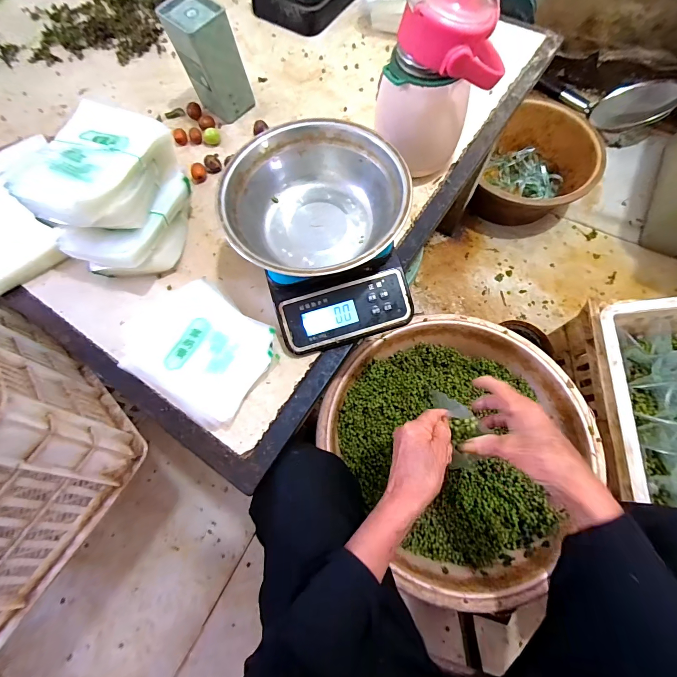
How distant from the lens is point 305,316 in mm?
388

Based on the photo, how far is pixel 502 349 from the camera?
52.9 cm

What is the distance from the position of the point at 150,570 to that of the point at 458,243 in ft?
3.587

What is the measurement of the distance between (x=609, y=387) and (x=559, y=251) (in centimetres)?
54.8

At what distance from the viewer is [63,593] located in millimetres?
631

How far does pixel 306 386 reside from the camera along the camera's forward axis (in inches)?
14.66

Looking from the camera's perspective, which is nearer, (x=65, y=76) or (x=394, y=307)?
(x=394, y=307)

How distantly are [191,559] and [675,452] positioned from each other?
0.874 m

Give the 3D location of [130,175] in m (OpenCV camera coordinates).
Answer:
(-0.215, -0.169, 0.340)

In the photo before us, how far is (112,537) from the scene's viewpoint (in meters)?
0.687

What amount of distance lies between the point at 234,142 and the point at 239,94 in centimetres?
6.8

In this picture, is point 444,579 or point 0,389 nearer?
point 0,389

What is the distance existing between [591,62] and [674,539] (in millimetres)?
1324

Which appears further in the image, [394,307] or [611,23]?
[611,23]

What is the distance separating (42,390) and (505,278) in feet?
3.212

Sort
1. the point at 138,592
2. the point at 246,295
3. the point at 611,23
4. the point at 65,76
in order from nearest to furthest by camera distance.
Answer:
the point at 246,295 → the point at 65,76 → the point at 138,592 → the point at 611,23

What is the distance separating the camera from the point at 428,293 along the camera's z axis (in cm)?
89.2

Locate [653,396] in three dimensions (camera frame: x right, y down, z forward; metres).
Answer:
(0.508, 0.094, 0.531)

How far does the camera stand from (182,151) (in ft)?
1.585

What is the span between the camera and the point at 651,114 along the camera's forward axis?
3.187ft

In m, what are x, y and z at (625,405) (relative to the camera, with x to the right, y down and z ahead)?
(0.410, 0.096, 0.470)

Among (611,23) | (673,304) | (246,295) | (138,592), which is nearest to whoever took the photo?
(246,295)

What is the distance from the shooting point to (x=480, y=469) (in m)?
0.513
